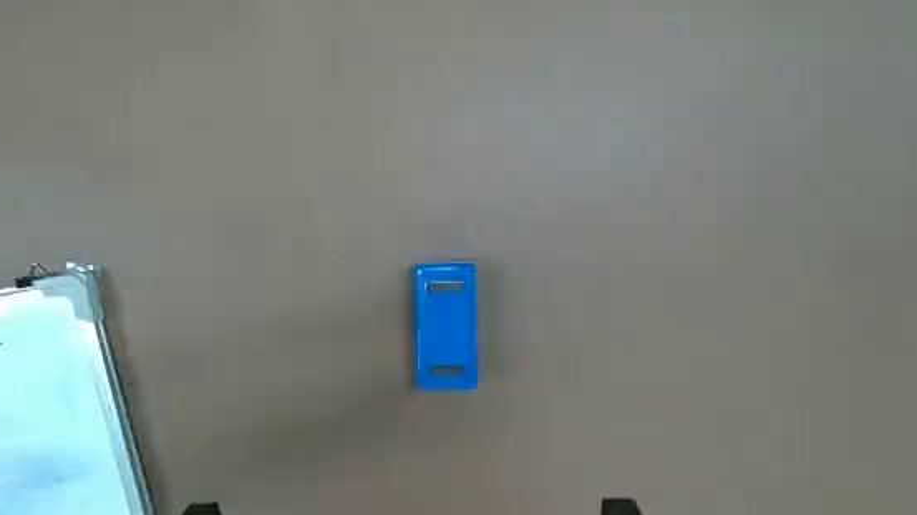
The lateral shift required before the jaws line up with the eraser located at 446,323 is 0.002 m right.
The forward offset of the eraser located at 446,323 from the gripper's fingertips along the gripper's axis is 0.385 m.
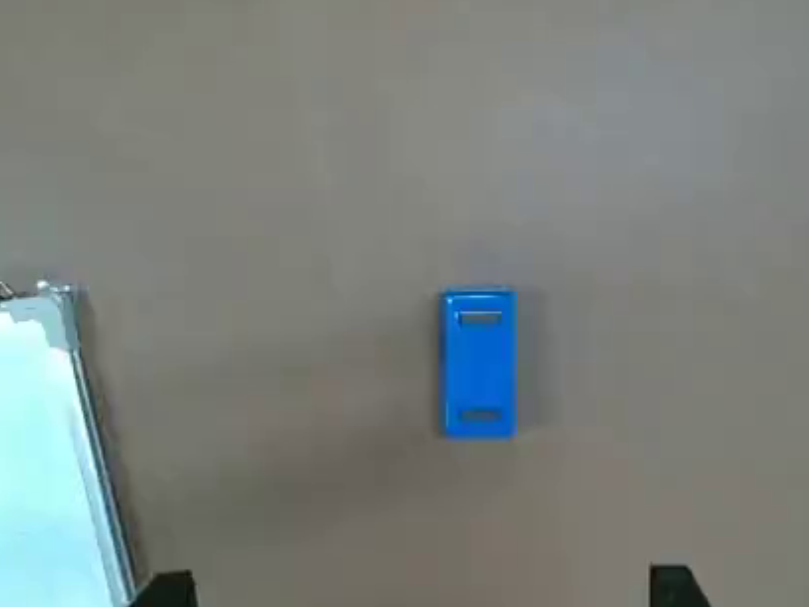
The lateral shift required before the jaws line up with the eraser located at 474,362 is 0.009 m right.
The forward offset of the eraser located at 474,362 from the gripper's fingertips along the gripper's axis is 0.401 m.
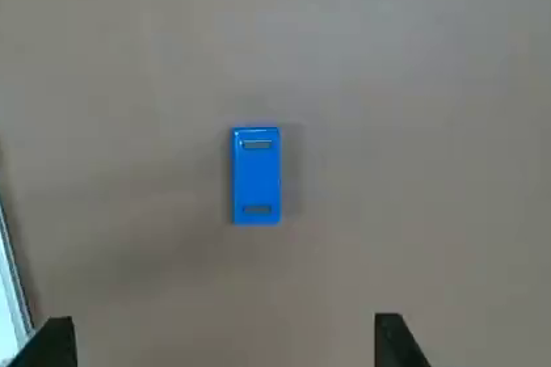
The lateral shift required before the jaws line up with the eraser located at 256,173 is 0.006 m right.
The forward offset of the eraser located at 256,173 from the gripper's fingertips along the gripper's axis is 0.402 m.
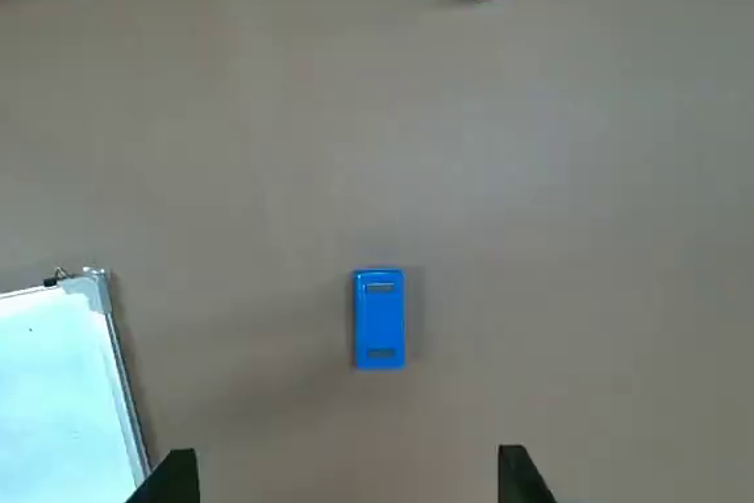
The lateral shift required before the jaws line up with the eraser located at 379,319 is 0.006 m right.
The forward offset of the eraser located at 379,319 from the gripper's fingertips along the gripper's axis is 0.391 m.
